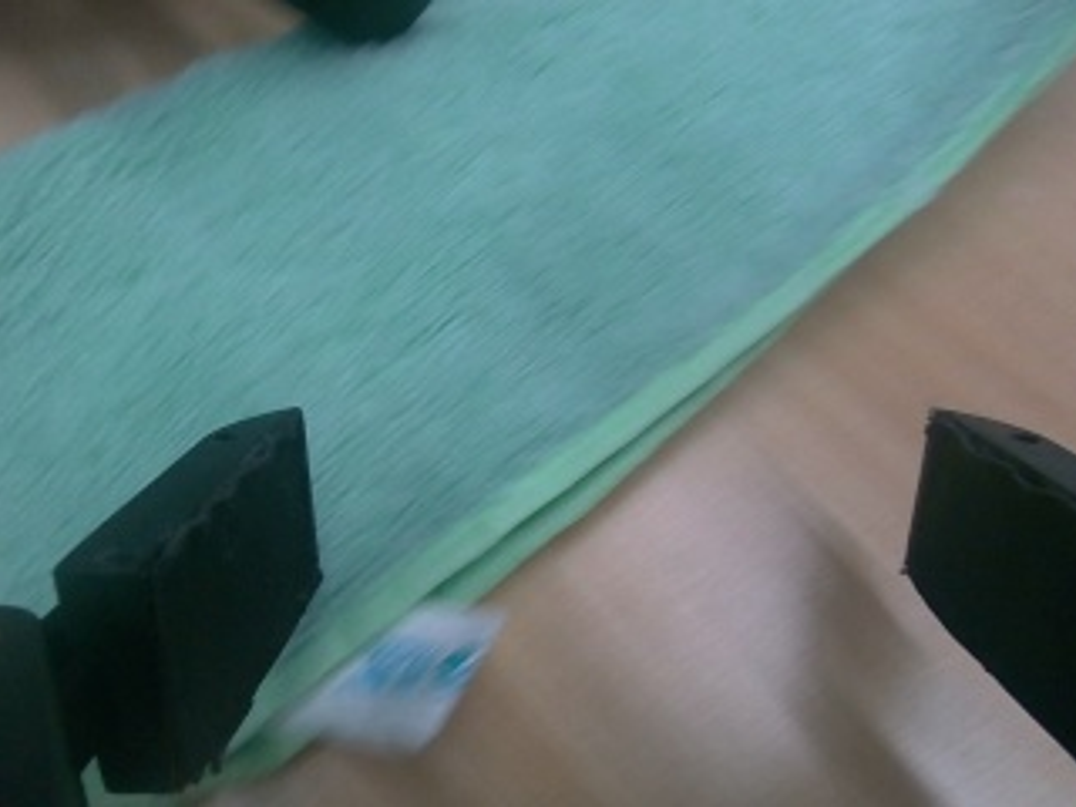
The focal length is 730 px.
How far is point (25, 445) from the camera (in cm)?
12.4
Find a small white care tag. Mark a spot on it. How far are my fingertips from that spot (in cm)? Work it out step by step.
Where the fingertips would meet: pixel (604, 445), depth ~ 11.2 cm
Small white care tag: pixel (381, 707), depth ~ 10.6 cm
Ahead = object depth - fingertip depth = 10.6 - 11.2 = -0.6 cm
Right of the fingertips ~ -3.3 cm
Down from the fingertips ~ 3.8 cm
Straight-line distance = sqrt(ahead**2 + right**2 + down**2) = sqrt((-0.6)**2 + (-3.3)**2 + 3.8**2) = 5.1 cm
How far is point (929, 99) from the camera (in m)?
0.148
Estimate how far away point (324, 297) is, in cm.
13.5
